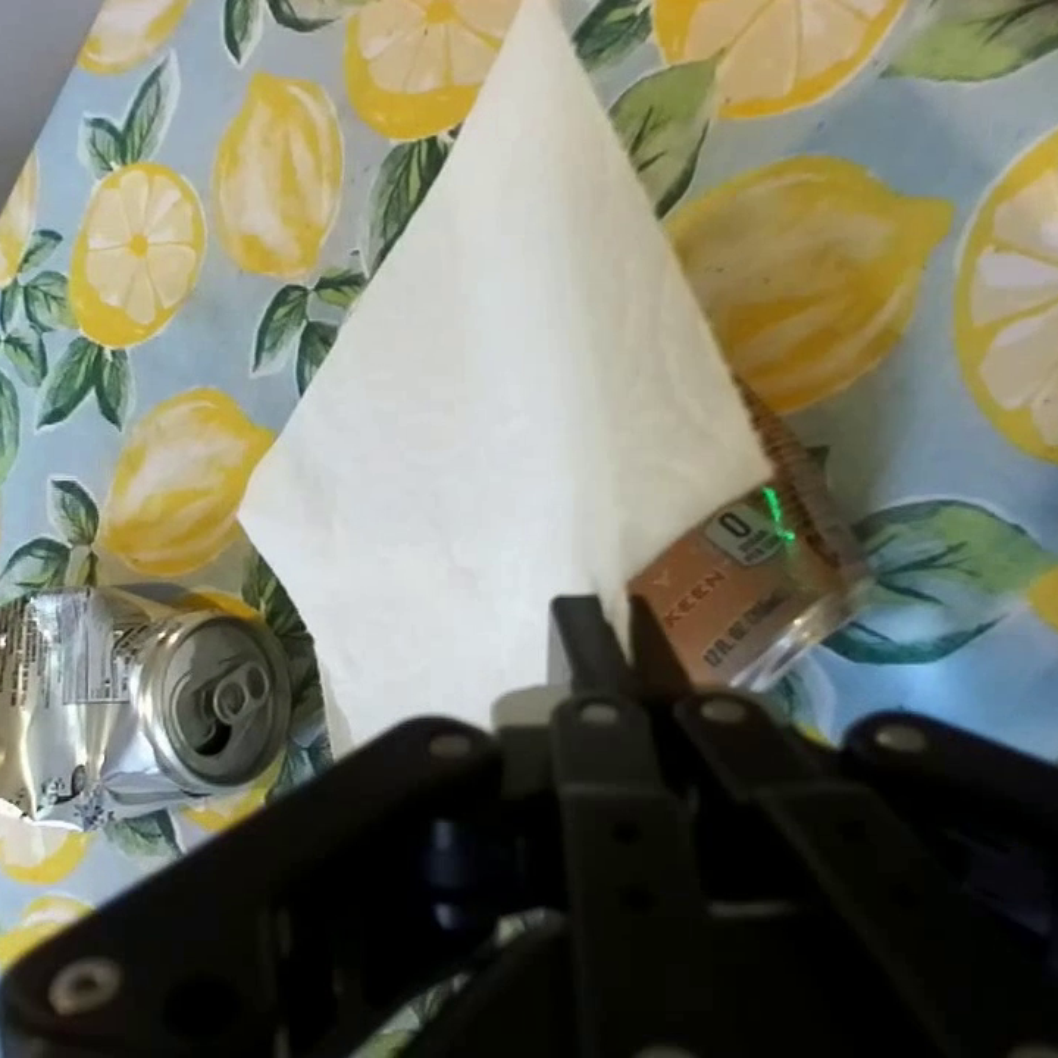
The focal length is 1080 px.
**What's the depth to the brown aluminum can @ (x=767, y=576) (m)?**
Looks like 0.218 metres.

